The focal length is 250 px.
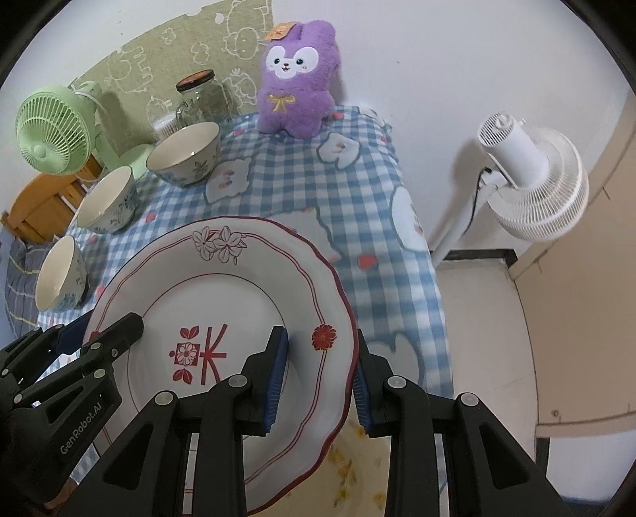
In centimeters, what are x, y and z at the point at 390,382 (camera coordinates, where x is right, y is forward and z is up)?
(2.6, 7.6, -3.8)

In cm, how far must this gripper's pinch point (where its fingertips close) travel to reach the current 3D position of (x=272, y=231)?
6.5

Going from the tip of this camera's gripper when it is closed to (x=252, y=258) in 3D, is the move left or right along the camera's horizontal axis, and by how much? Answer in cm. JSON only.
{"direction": "left", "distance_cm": 3.8}

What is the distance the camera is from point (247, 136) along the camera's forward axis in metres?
0.388

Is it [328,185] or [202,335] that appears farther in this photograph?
[328,185]

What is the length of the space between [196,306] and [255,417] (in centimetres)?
10.2

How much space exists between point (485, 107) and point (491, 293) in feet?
2.911

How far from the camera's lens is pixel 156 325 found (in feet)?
0.458

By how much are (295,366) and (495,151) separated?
0.482m

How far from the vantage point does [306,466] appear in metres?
0.075

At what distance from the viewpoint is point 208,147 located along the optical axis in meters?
0.279

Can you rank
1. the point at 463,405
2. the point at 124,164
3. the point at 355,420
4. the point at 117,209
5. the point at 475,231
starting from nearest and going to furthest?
1. the point at 463,405
2. the point at 355,420
3. the point at 117,209
4. the point at 124,164
5. the point at 475,231

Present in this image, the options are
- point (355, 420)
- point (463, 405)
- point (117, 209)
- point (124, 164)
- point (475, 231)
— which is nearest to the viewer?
point (463, 405)

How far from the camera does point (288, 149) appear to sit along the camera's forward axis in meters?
0.355

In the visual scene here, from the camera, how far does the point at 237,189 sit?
0.318 meters

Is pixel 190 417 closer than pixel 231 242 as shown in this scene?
Yes

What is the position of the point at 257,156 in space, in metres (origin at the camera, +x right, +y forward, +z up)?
(-0.091, 0.345, 0.182)

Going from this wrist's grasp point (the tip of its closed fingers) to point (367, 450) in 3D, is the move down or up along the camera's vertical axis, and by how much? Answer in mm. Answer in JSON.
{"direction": "down", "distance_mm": 89}

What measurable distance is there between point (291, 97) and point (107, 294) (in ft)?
1.185

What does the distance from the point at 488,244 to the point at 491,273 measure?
0.559 ft

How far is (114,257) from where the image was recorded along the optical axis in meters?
0.287

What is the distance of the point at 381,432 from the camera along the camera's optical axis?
65 millimetres

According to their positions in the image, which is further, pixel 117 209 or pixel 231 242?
pixel 117 209

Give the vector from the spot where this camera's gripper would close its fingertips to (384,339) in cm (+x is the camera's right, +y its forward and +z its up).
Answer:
(6.2, 8.7, -2.5)

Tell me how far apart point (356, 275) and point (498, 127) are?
40.6 centimetres

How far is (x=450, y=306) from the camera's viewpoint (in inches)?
37.94

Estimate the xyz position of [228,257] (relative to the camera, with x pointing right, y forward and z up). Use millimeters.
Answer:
(-55, 147, 10)
